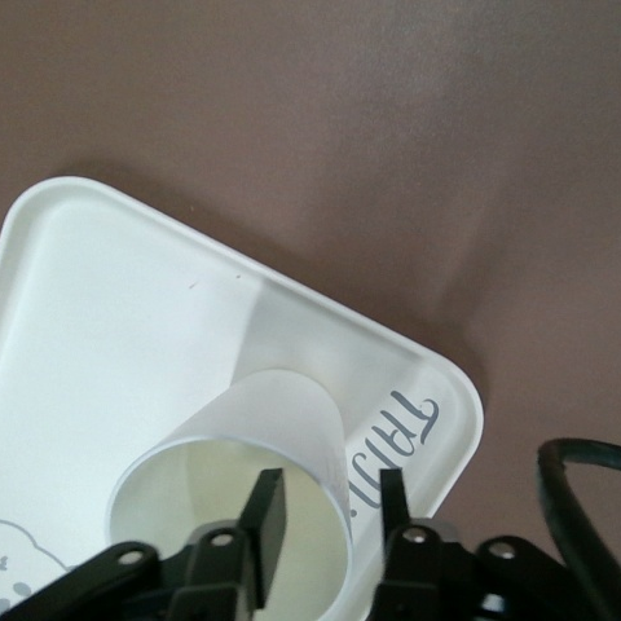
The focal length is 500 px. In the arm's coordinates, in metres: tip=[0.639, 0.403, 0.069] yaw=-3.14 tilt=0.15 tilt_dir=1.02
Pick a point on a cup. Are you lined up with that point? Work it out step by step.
Cup: pixel (271, 414)
Where the gripper would land: (336, 462)
Gap right in the image ≈ -0.021 m
Gap up in the image ≈ 0.022 m
Image right, in the arm's axes = (cos(yaw), sin(yaw)) = (cos(-3.14), sin(-3.14)) = (-1.000, -0.002)
Image up, in the arm's axes = (-sin(yaw), cos(yaw)) = (0.002, -1.000)
Move = gap right * image right + gap up * image up = -0.021 * (-1.000, -0.002) + 0.022 * (0.002, -1.000) = (0.021, -0.022) m
Goal = tip + move = (0.639, 0.403) + (0.021, -0.022) = (0.660, 0.381) m
Distance to move = sqrt(0.021^2 + (-0.022)^2) = 0.030 m
Lined up (within 0.02 m)? 0.030 >= 0.02, so no
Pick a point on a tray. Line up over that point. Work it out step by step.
Tray: pixel (115, 298)
Where the gripper would land: (336, 462)
Gap right in the image ≈ -0.102 m
Gap up in the image ≈ 0.051 m
Image right, in the arm's axes = (cos(yaw), sin(yaw)) = (cos(-3.14), sin(-3.14)) = (-1.000, -0.002)
Image up, in the arm's axes = (-sin(yaw), cos(yaw)) = (0.002, -1.000)
Move = gap right * image right + gap up * image up = -0.102 * (-1.000, -0.002) + 0.051 * (0.002, -1.000) = (0.102, -0.051) m
Goal = tip + move = (0.639, 0.403) + (0.102, -0.051) = (0.741, 0.352) m
Distance to move = sqrt(0.102^2 + (-0.051)^2) = 0.114 m
Lined up before the move (within 0.02 m)? 0.114 >= 0.02, so no
